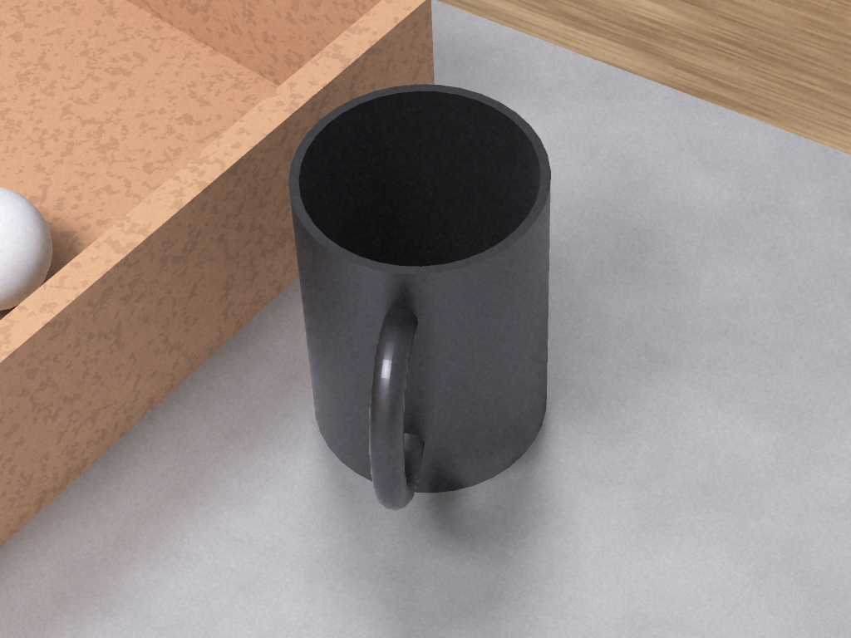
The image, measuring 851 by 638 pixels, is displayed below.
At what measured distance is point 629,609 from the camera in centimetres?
66.5

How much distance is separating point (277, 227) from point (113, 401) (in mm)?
82

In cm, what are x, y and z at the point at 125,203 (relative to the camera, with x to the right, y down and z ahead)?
(-10.8, -4.1, 77.7)

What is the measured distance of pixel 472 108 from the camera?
66.2 centimetres

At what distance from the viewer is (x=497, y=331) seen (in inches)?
25.37

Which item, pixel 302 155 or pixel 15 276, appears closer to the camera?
pixel 302 155

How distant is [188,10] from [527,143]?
0.220 m

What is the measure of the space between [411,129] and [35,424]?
5.82 inches

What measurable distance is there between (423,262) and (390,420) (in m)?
0.117

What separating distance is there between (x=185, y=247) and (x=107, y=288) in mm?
35

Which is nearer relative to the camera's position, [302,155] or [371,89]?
[302,155]

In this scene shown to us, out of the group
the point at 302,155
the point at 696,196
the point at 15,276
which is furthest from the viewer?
the point at 696,196

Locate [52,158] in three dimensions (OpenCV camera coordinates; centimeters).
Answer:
(-13.6, -5.9, 79.3)

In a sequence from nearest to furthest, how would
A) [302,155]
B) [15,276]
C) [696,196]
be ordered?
[302,155]
[15,276]
[696,196]

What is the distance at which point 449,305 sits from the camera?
2.052ft

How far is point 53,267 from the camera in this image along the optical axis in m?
0.759

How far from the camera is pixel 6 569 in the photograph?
0.682m

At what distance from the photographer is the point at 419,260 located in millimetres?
721

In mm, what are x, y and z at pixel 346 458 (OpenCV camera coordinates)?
(-26, 45, 700)

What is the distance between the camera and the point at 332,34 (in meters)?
0.769

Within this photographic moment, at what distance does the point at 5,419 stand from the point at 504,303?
0.155 meters

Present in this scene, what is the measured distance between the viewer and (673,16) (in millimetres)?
1212
